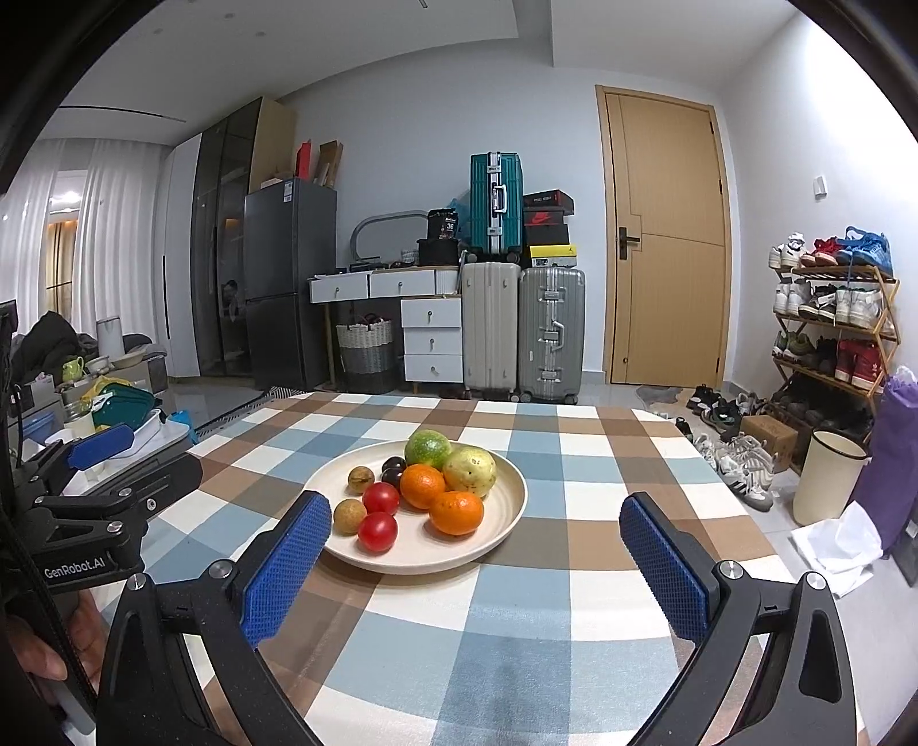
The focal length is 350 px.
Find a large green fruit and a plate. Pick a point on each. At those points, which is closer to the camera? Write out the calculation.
Large green fruit: pixel (470, 470), depth ≈ 29.3 cm
Plate: pixel (422, 550), depth ≈ 24.8 cm
Compare the depths: 24.8 < 29.3
Closer to the camera: plate
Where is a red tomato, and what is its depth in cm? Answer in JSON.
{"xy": [377, 532], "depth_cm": 23.5}
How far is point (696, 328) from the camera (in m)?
2.310
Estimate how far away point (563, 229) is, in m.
1.859
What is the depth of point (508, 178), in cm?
172.4
